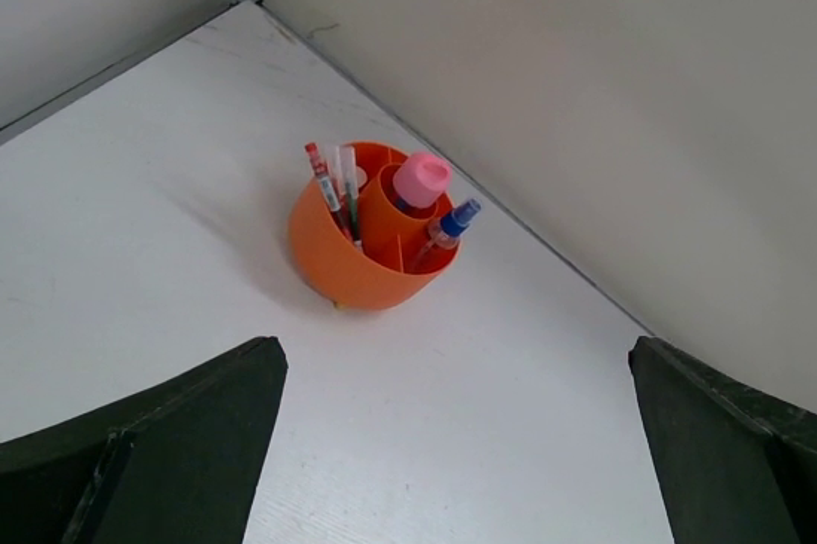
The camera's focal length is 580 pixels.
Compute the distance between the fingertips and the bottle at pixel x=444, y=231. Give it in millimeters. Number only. 383
